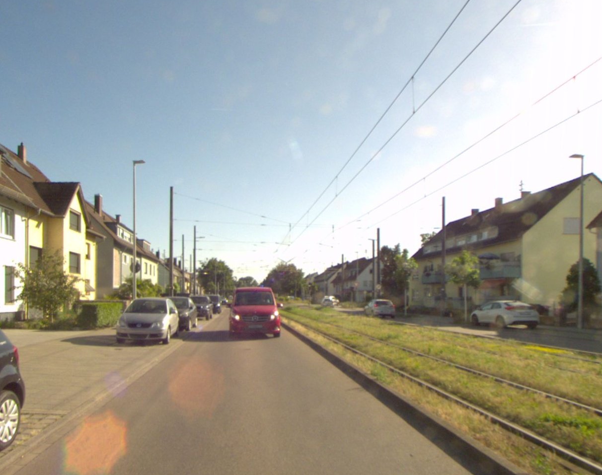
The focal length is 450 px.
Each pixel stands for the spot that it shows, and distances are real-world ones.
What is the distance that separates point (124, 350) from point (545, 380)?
33.6ft

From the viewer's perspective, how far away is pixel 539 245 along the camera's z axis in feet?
133

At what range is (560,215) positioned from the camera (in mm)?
40885

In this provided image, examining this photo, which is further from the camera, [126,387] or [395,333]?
[395,333]

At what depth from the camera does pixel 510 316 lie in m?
23.9

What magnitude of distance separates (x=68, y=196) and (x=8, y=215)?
5.20 meters

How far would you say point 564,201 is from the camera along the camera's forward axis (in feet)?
135

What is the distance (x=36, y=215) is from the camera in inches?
951

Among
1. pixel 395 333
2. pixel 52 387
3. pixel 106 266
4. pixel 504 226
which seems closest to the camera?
pixel 52 387

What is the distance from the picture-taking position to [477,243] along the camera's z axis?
47.4m

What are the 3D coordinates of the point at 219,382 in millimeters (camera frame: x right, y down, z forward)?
(-1623, 2815, 8361)

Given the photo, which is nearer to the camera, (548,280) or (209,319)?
(209,319)

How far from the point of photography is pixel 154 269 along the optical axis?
58.1 m

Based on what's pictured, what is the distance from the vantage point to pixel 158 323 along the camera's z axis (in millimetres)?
13199

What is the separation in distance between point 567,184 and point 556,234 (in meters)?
5.52

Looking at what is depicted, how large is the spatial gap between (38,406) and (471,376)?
7938 mm

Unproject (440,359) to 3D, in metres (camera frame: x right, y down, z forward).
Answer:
(3.37, 3.08, 11.52)

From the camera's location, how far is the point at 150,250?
58.1 metres

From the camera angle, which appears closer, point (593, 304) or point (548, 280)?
point (593, 304)

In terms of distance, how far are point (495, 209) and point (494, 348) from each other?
143ft

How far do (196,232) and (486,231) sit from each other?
3079 centimetres

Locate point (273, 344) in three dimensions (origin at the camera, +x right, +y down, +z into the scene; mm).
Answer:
(-1013, 3629, 14963)

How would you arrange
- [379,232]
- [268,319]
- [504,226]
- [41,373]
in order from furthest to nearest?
[379,232], [504,226], [268,319], [41,373]
